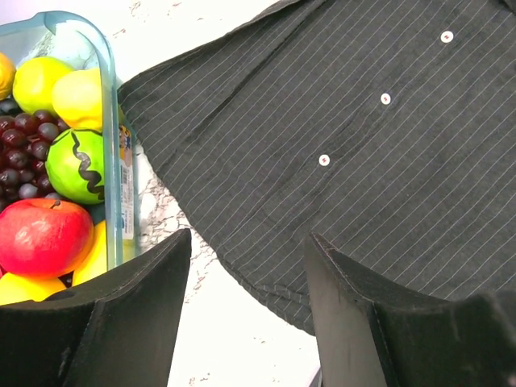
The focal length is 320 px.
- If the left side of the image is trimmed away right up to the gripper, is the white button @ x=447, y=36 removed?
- no
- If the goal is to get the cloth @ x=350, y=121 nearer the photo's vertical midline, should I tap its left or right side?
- right
